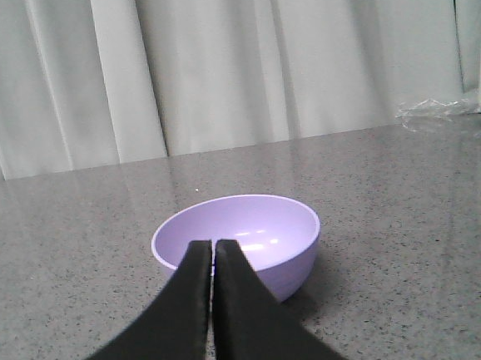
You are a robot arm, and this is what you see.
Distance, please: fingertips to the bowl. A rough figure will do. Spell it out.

ten inches

